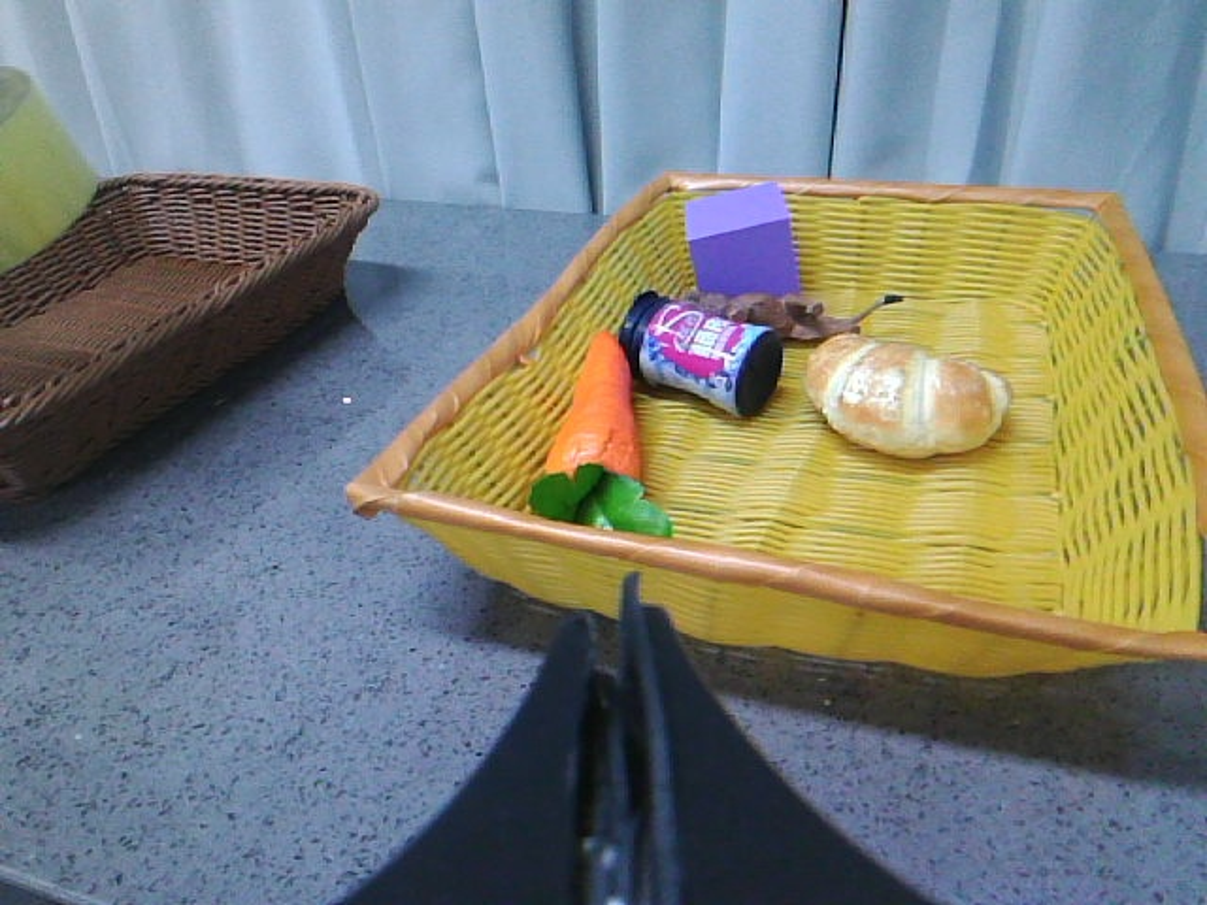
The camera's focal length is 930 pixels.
### Is the croissant lost if only the right half of the frame is kept?
no

### Which side of the yellow basket at (x=1041, y=551) do I nudge, left or right, so it ends up closer to the middle of the image?
right

### Which side of the croissant would you tap to send it toward the middle of the picture, right or left?
right

### If the photo were read like a map with north at the top, which of the carrot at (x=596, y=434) or the purple block at (x=740, y=227) would be further south?
the carrot

